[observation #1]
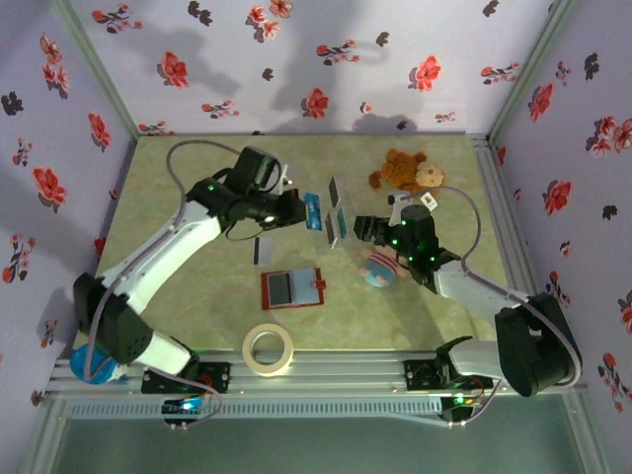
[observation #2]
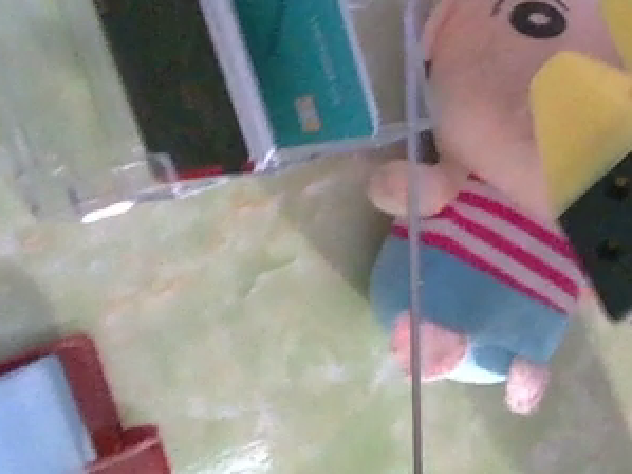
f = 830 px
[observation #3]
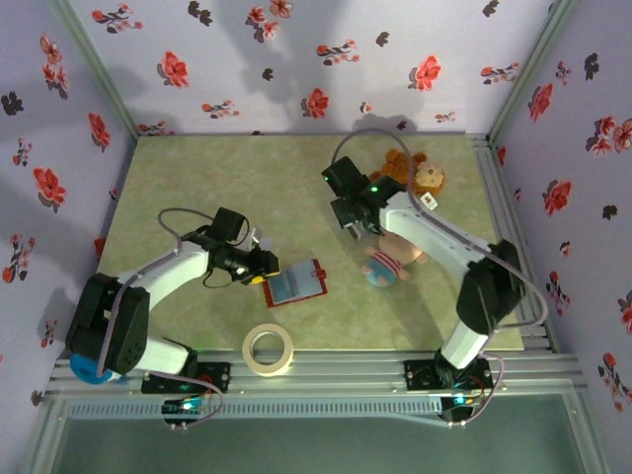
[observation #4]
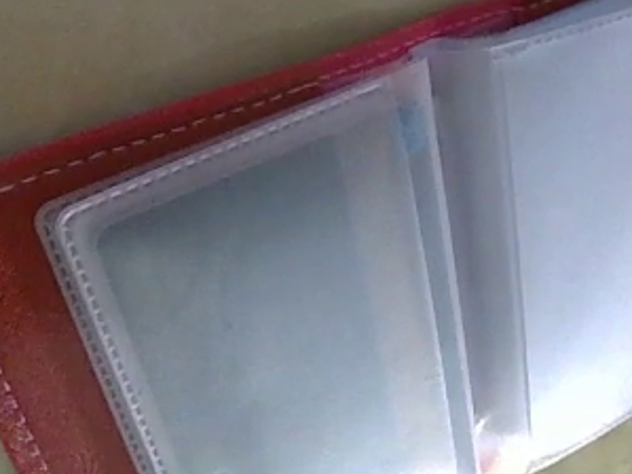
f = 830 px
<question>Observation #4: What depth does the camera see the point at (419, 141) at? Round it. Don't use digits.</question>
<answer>thirteen centimetres</answer>
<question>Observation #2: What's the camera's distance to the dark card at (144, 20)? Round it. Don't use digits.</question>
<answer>twenty-six centimetres</answer>
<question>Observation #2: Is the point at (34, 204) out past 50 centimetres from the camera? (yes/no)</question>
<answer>no</answer>
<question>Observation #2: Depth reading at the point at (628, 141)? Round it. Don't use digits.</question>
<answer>nineteen centimetres</answer>
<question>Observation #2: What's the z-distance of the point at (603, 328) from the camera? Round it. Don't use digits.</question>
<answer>forty-six centimetres</answer>
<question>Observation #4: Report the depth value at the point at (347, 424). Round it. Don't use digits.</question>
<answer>fourteen centimetres</answer>
